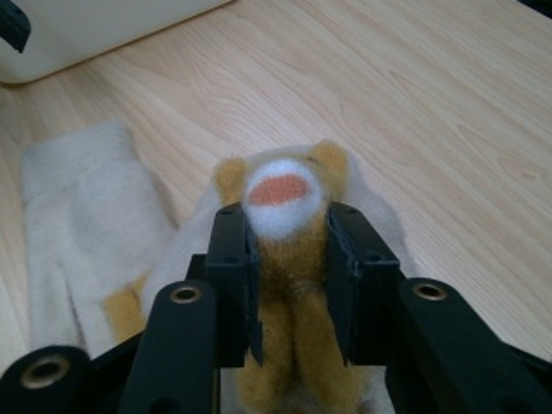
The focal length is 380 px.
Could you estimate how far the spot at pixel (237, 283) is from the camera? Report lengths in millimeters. About 73 mm
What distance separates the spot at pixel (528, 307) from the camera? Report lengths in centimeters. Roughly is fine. About 23 cm
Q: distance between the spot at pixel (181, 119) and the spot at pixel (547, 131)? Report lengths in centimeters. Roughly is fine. About 29 cm
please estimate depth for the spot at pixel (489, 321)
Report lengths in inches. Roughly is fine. About 9 in
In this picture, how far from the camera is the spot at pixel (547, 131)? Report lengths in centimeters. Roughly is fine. About 30 cm
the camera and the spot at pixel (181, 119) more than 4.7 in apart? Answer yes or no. Yes
